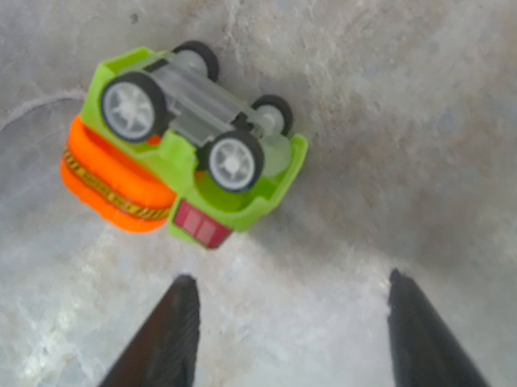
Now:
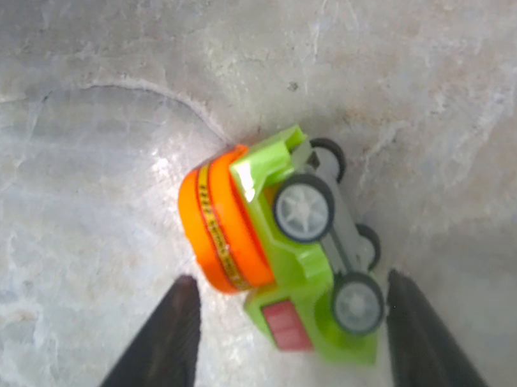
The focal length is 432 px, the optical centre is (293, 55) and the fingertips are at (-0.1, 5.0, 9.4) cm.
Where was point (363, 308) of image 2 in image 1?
[239, 161]
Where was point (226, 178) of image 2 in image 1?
[80, 130]
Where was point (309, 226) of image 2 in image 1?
[147, 119]
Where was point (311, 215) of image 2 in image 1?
[140, 108]
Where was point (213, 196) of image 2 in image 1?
[75, 153]
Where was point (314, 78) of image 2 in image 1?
out of view
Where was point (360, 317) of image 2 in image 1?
[241, 171]
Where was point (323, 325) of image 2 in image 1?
[216, 201]
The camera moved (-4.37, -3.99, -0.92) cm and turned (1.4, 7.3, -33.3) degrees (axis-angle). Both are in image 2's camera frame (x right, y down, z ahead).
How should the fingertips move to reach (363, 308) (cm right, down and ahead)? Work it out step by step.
In image 1: (239, 161)
Lens distortion: small
Corrected for the turn = (239, 161) rotated by (-1.4, -7.3, 33.3) degrees = (130, 110)
Disparity in x = 130 − 363 = -233 px
Pixels from centre = 130 − 293 = -163 px
Depth = (focal length × move right − pixels from centre × move ahead) / disparity = (432 × (-4.37) − (-163) × (-0.92)) / (-233) = (-1887.84 − 149.96) / (-233) = -2037.8 / (-233) = 8.7 cm
Right of the camera ≈ 1.4 cm
Down from the camera ≈ 4.8 cm
From the fingertips = (right, down, depth) − fingertips = (1.4, 4.8, 8.7) − (-0.1, 5.0, 9.4) = (1.5, -0.2, -0.7) cm
Would closing now pinch that exact spot? yes
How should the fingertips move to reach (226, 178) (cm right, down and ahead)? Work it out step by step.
In image 1: (80, 130)
Lens distortion: small
Corrected for the turn = (80, 130) rotated by (-1.4, -7.3, 33.3) degrees = (-1, -10)
Disparity in x = -1 − 226 = -227 px
Pixels from centre = -1 − 293 = -294 px
Depth = (focal length × move right − pixels from centre × move ahead) / disparity = (432 × (-4.37) − (-294) × (-0.92)) / (-227) = (-1887.84 − 270.48) / (-227) = -2158.32 / (-227) = 9.5 cm
Right of the camera = (x − centre x) × depth / focal length = (226 − 293) × 9.5 / 432 = -1.5 cm
Down from the camera = (y − centre y) × depth / focal length = (178 − 55) × 9.5 / 432 = 2.7 cm
From the fingertips = (right, down, depth) − fingertips = (-1.5, 2.7, 9.5) − (-0.1, 5.0, 9.4) = (-1.4, -2.3, 0.1) cm
Would closing now pinch that exact spot? no
